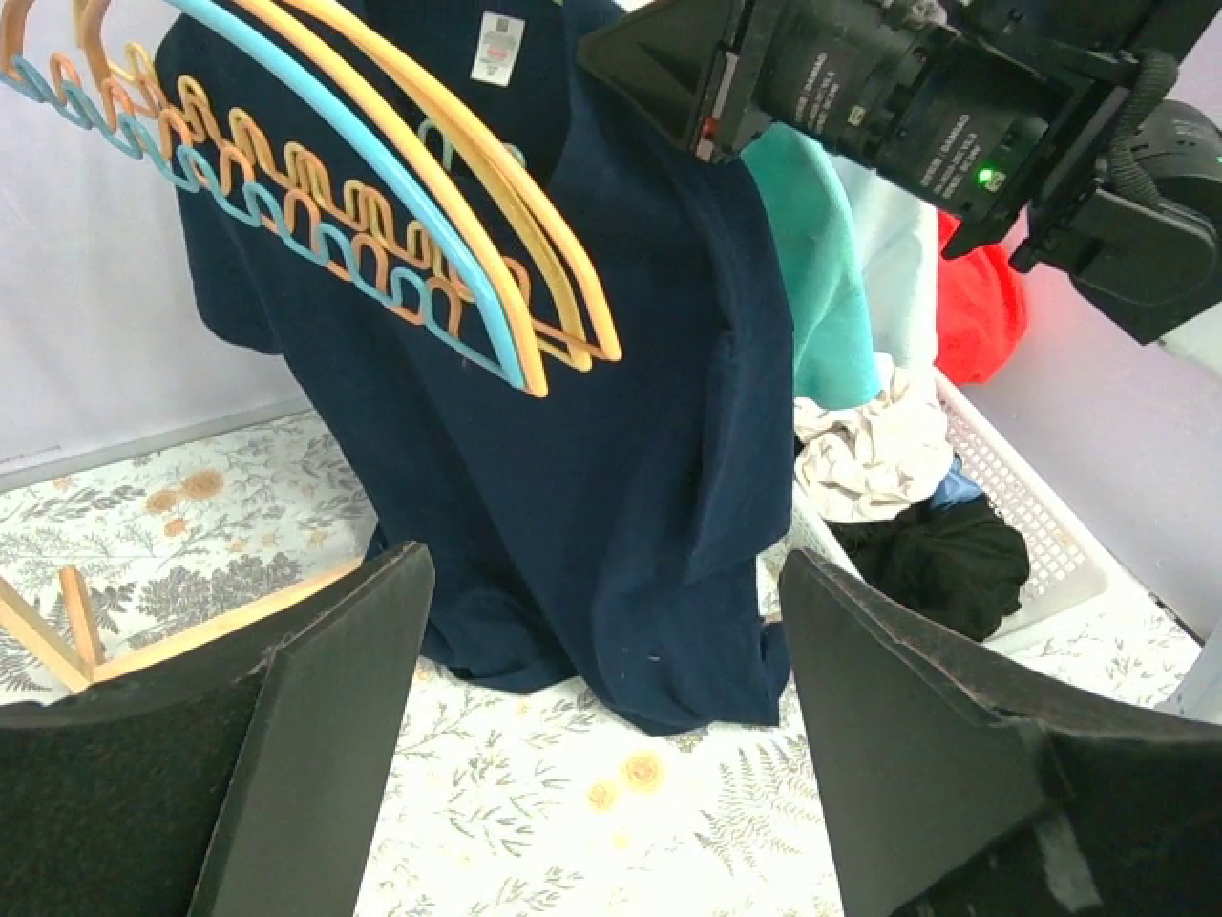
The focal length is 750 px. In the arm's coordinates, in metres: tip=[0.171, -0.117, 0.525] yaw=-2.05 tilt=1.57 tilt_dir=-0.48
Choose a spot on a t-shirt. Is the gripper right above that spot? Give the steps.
T-shirt: pixel (596, 516)
Going straight down, the gripper lands: below the picture
Offset right in the picture ≈ 0.031 m
Offset up in the picture ≈ 0.244 m
Picture right, in the arm's axes = (cos(yaw), sin(yaw)) = (cos(-2.05), sin(-2.05)) = (-0.461, -0.887)
Picture up, in the arm's axes = (-sin(yaw), cos(yaw)) = (0.887, -0.461)
Move = offset right × picture right + offset up × picture up = 0.031 × (-0.461, -0.887) + 0.244 × (0.887, -0.461) = (0.202, -0.140) m
New position = tip + move = (0.171, -0.117) + (0.202, -0.140) = (0.373, -0.257) m
Length of the move = √(0.202² + (-0.140)²) = 0.246 m
Lined up (within 0.02 m)? 0.246 ≥ 0.02, so no
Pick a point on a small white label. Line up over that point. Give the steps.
Small white label: pixel (499, 48)
Going straight down, the gripper lands: below the picture
Offset right in the picture ≈ -0.051 m
Offset up in the picture ≈ 0.324 m
Picture right, in the arm's axes = (cos(yaw), sin(yaw)) = (cos(-2.05), sin(-2.05)) = (-0.461, -0.887)
Picture up, in the arm's axes = (-sin(yaw), cos(yaw)) = (0.887, -0.461)
Move = offset right × picture right + offset up × picture up = -0.051 × (-0.461, -0.887) + 0.324 × (0.887, -0.461) = (0.311, -0.104) m
New position = tip + move = (0.171, -0.117) + (0.311, -0.104) = (0.482, -0.221) m
Length of the move = √(0.311² + (-0.104)²) = 0.328 m
Lined up before moving (within 0.02 m)? 0.328 ≥ 0.02, so no
